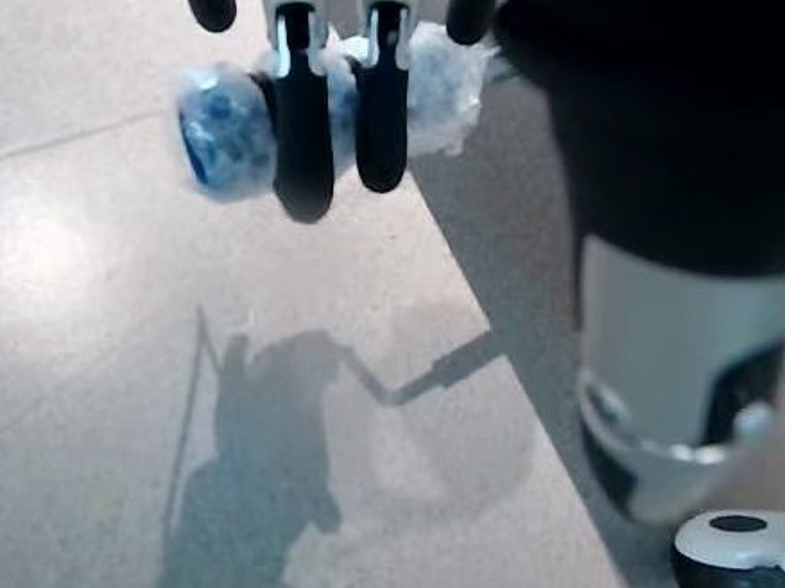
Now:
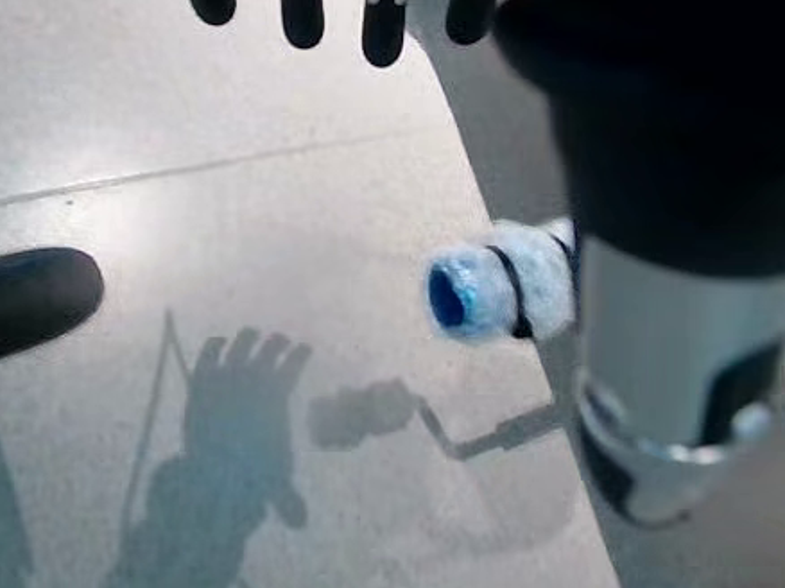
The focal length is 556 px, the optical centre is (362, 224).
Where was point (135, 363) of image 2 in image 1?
out of view
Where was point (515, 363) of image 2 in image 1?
[444, 295]
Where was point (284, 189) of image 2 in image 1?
[156, 150]
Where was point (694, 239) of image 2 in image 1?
on the gripper
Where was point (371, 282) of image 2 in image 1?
[273, 236]
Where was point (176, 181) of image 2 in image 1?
[24, 159]
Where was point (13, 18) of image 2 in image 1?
out of view
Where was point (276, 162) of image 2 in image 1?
[143, 122]
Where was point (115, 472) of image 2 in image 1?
out of view
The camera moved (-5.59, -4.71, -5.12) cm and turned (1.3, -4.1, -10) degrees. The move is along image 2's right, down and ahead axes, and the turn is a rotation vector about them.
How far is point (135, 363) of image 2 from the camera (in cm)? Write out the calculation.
In image 1: out of view, so can't triangulate
Depth by eye ~ 46.9 cm
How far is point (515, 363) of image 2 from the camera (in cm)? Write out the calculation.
In image 1: (444, 295)
Lens distortion: small
Without the rotation = (444, 295) rotated by (-1.3, 4.1, 10) degrees = (470, 326)
Parallax in x = 470 - 515 = -45 px
Pixels from centre = 470 - 362 = 108 px
Depth = (focal length * move right - pixels from centre * move ahead) / parallax = (556 * (-5.59) - 108 * (-5.12)) / (-45) = (-3108.04 - (-552.96)) / (-45) = -2555.08 / (-45) = 56.8 cm
